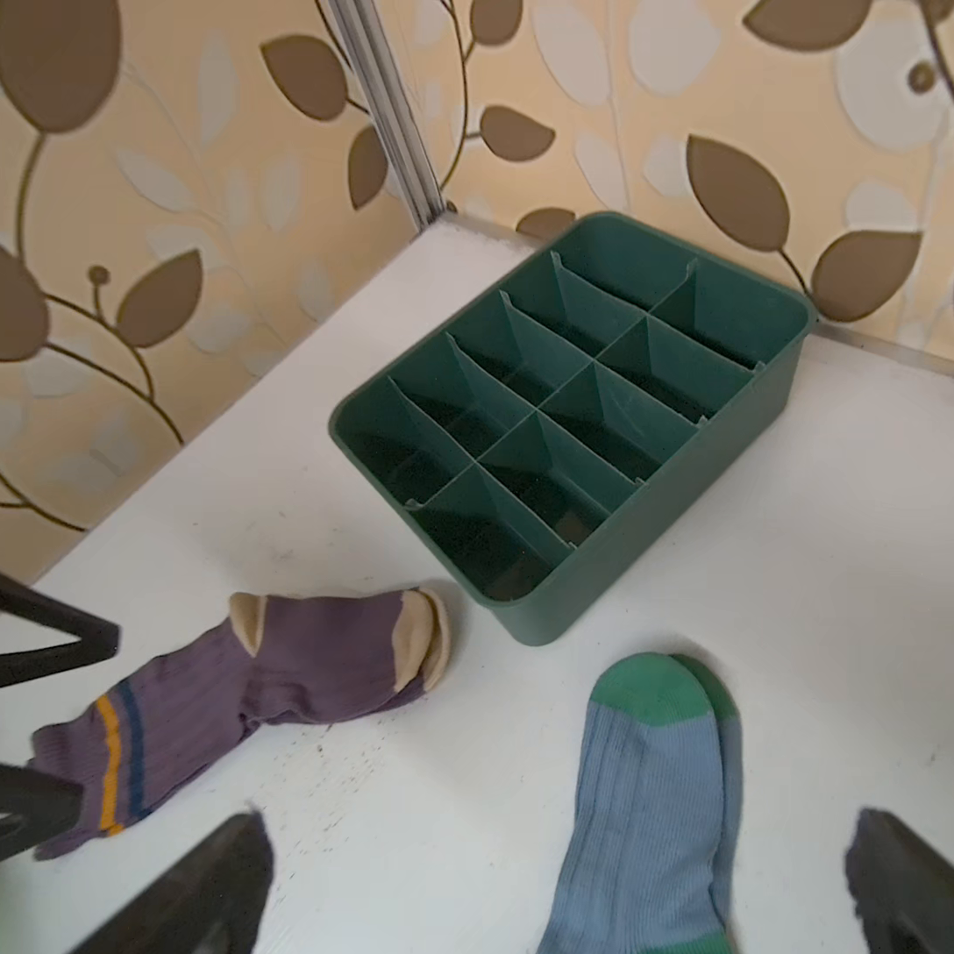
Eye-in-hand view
**Would the horizontal pixel coordinate of the centre be larger than that of the sock at (302, 659)?
a. no b. yes**
b. yes

**To reach the sock at (302, 659) from the image centre, should the gripper move away from or towards the image's right edge?
a. towards b. away from**
b. away from

